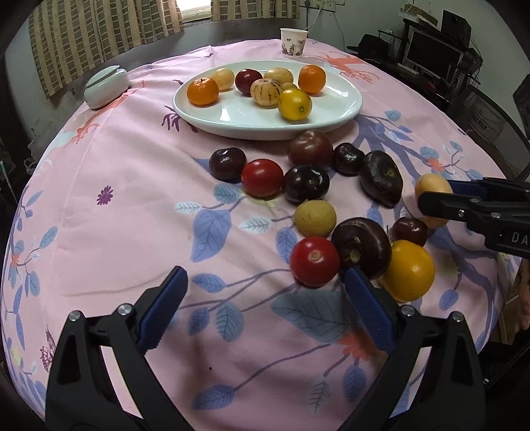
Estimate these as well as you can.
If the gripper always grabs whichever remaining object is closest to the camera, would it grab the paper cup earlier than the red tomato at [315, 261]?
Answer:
No
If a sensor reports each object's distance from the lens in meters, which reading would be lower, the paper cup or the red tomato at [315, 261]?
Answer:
The red tomato
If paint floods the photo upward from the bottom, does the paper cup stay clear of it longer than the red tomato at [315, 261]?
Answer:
Yes
